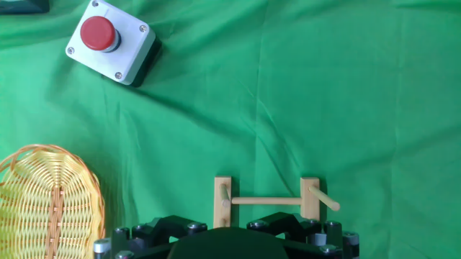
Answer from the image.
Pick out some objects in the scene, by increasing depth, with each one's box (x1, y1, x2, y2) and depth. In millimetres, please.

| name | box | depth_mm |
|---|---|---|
| red emergency stop button | [81, 16, 120, 52] | 328 |
| yellow wicker basket | [0, 145, 105, 259] | 411 |
| black plastic part | [130, 35, 162, 88] | 411 |
| wooden rack | [213, 176, 340, 228] | 413 |

